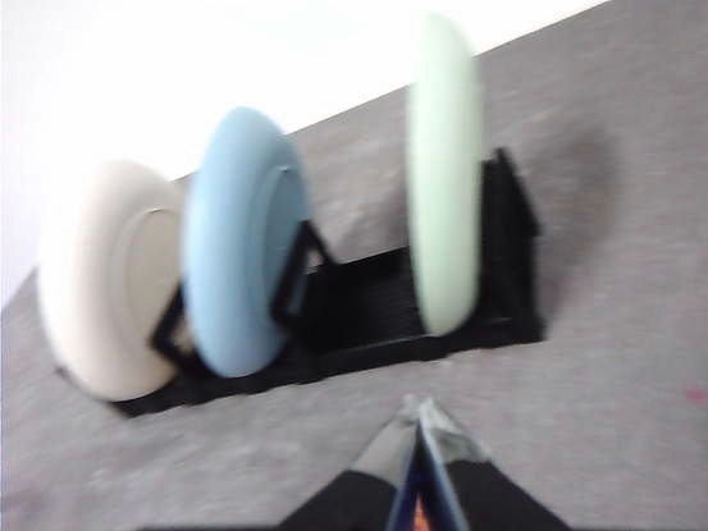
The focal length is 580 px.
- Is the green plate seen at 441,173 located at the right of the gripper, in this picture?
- yes
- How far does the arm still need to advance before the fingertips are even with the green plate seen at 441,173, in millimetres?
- about 166 millimetres
